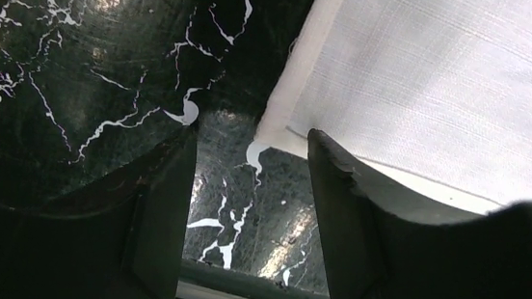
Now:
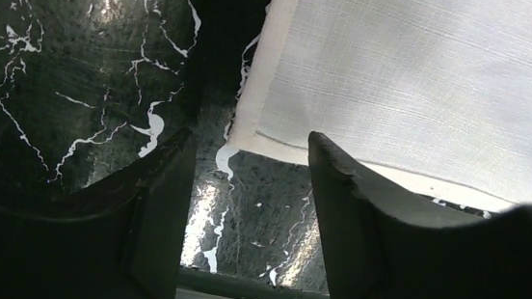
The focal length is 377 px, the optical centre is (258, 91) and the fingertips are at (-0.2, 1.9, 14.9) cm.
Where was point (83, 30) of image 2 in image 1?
[128, 6]
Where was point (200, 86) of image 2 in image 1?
[242, 76]
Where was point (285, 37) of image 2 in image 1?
[329, 29]
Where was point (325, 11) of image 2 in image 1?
[371, 7]
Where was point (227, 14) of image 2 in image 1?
[280, 4]
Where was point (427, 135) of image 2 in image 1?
[453, 145]
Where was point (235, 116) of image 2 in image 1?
[267, 108]
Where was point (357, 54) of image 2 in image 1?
[395, 55]
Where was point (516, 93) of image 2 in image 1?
out of view
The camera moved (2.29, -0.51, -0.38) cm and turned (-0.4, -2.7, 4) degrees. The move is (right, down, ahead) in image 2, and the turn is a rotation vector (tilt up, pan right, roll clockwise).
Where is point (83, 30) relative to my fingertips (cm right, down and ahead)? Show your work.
Match in image 1: (128, 6)
Lens distortion: small
With the camera's turn undone = (128, 6) rotated by (0.4, 2.7, -4) degrees = (142, 13)
Shift in x = 142 − 83 = 59 px
Pixels from centre = 142 − 258 = -116 px
Depth = (focal length × move right − pixels from centre × move ahead) ÷ shift = (377 × 2.29 − (-116) × (-0.38)) ÷ 59 = (863.33 − 44.08) ÷ 59 = 819.25 ÷ 59 = 13.9 cm
Right of the camera = (x − centre x) × depth ÷ focal length = (83 − 258) × 13.9 ÷ 377 = -6.5 cm
Down from the camera = (y − centre y) × depth ÷ focal length = (30 − 91) × 13.9 ÷ 377 = -2.2 cm
Offset = (right, down, depth) − fingertips = (-6.5, -2.2, 13.9) − (-0.2, 1.9, 14.9) = (-6.3, -4.1, -1.0) cm
Is that point where the fingertips would close? no
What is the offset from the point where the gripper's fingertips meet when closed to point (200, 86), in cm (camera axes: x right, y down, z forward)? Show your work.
Match in image 1: (242, 76)
Lens distortion: small
With the camera's turn undone = (242, 76) rotated by (0.4, 2.7, -4) degrees = (259, 74)
Shift in x = 259 − 200 = 59 px
Pixels from centre = 259 − 258 = 1 px
Depth = (focal length × move right − pixels from centre × move ahead) ÷ shift = (377 × 2.29 − 1 × (-0.38)) ÷ 59 = (863.33 − (-0.38)) ÷ 59 = 863.71 ÷ 59 = 14.6 cm
Right of the camera = (x − centre x) × depth ÷ focal length = (200 − 258) × 14.6 ÷ 377 = -2.2 cm
Down from the camera = (y − centre y) × depth ÷ focal length = (86 − 91) × 14.6 ÷ 377 = -0.2 cm
Offset = (right, down, depth) − fingertips = (-2.2, -0.2, 14.6) − (-0.2, 1.9, 14.9) = (-2.0, -2.1, -0.3) cm
Is that point where the fingertips would close? maybe
